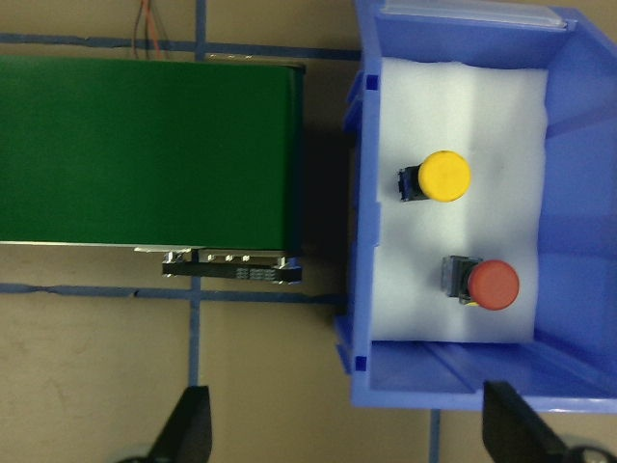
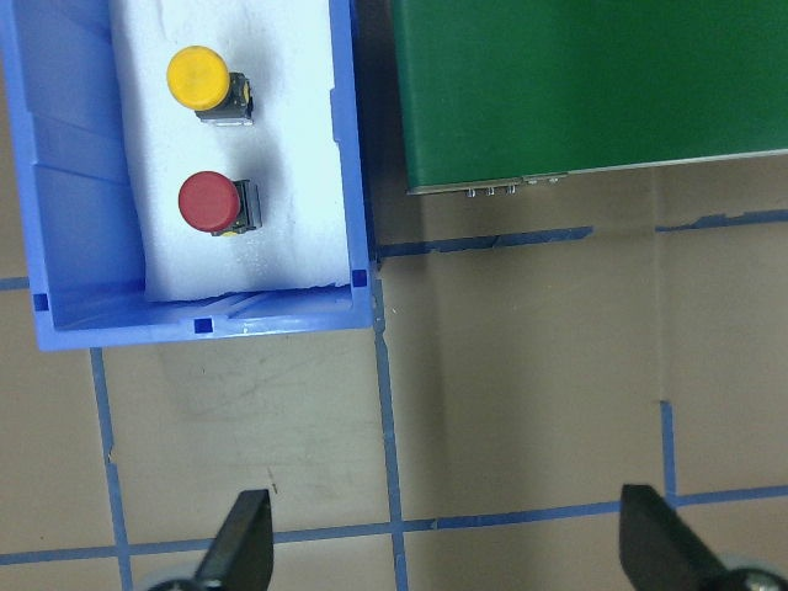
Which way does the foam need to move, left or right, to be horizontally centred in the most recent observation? right
